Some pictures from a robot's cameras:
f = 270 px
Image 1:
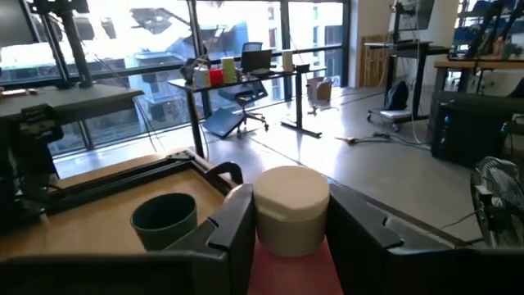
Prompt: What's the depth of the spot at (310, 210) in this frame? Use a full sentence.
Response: The spot at (310, 210) has a depth from the camera of 0.08m.

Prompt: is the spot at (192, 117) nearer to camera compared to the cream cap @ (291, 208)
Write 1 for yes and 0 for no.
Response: 0

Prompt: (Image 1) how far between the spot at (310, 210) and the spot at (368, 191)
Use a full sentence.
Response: The vector from the spot at (310, 210) to the spot at (368, 191) has a length of 2.10m.

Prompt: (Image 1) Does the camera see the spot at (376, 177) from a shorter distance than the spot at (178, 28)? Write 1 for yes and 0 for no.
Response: 1

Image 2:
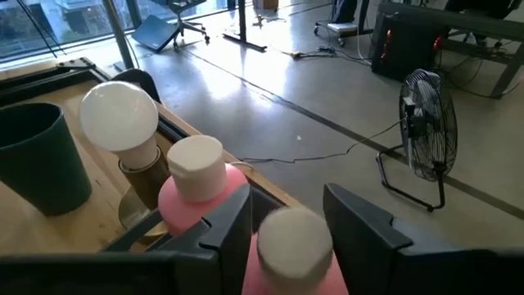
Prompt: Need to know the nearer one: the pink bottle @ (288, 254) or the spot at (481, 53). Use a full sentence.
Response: Of the pink bottle @ (288, 254) and the spot at (481, 53), the lower depth value goes to the pink bottle @ (288, 254).

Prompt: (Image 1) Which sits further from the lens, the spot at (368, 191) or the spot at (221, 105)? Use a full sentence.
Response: From the camera's viewpoint, the farther of the spot at (221, 105) and the spot at (368, 191) is the spot at (221, 105).

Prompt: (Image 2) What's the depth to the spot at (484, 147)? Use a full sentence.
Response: In camera coordinates, the spot at (484, 147) has a depth of 1.71m.

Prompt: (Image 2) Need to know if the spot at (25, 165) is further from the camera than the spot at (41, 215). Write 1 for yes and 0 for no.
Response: 0

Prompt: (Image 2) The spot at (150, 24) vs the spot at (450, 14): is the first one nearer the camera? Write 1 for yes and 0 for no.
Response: 0

